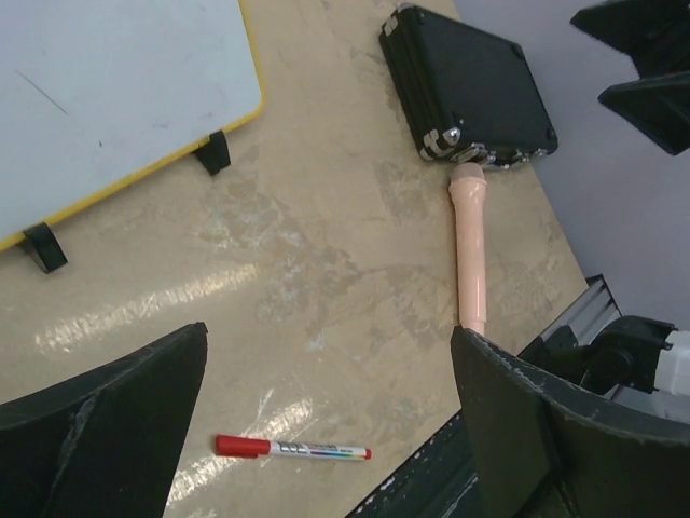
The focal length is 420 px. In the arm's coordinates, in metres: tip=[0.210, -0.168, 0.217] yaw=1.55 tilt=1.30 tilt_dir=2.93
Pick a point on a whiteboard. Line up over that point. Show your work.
Whiteboard: at (115, 86)
Where the gripper would land: (182, 387)
Error right in the picture ≈ -0.087 m
Error up in the picture ≈ 0.184 m
Picture right, in the arm's axes = (cos(yaw), sin(yaw)) = (cos(1.55), sin(1.55)) = (0.021, 1.000)
Picture up, in the arm's axes = (-sin(yaw), cos(yaw)) = (-1.000, 0.021)
Move = error right × picture right + error up × picture up = -0.087 × (0.021, 1.000) + 0.184 × (-1.000, 0.021) = (-0.186, -0.083) m
New position = tip + move = (0.210, -0.168) + (-0.186, -0.083) = (0.024, -0.251) m
Length of the move = √((-0.186)² + (-0.083)²) = 0.204 m
Lined up to begin with (within 0.02 m)? 0.204 ≥ 0.02, so no
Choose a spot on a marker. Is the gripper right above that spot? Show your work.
Marker: at (229, 445)
Where the gripper would land: (182, 387)
Error right in the picture ≈ 0.037 m
Error up in the picture ≈ -0.039 m
Picture right, in the arm's axes = (cos(yaw), sin(yaw)) = (cos(1.55), sin(1.55)) = (0.021, 1.000)
Picture up, in the arm's axes = (-sin(yaw), cos(yaw)) = (-1.000, 0.021)
Move = error right × picture right + error up × picture up = 0.037 × (0.021, 1.000) + (-0.039) × (-1.000, 0.021) = (0.040, 0.036) m
New position = tip + move = (0.210, -0.168) + (0.040, 0.036) = (0.250, -0.132) m
Length of the move = √(0.040² + 0.036²) = 0.054 m
Lined up (within 0.02 m)? 0.054 ≥ 0.02, so no
